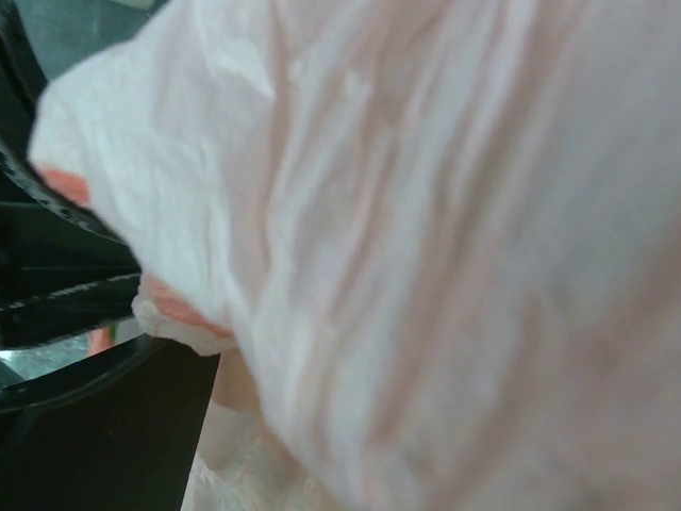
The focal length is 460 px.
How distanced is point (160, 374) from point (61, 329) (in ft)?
0.263

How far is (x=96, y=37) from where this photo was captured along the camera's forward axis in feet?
0.784

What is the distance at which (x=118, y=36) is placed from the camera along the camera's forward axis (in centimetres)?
23.3

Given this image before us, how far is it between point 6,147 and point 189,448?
8.6 centimetres

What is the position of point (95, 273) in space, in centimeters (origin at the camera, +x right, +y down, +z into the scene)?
(-8.4, 0.6, 16.0)

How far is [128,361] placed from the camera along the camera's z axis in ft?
0.310

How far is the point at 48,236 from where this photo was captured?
0.141 m

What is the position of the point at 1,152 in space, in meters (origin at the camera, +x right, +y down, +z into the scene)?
(-0.079, -0.024, 0.110)

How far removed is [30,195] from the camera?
0.405ft

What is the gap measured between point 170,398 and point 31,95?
0.088 meters

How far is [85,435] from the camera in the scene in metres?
0.078

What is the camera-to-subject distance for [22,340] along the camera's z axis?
0.510 feet

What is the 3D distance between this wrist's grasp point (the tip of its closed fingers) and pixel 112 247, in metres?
0.084

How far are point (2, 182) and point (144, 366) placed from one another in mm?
66

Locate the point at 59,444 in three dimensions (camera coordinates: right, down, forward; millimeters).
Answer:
(-43, 29, 71)

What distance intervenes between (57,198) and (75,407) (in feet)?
0.242

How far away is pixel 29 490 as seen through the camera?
0.066 m

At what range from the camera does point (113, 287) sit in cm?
16.8

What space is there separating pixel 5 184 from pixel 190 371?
2.67 inches
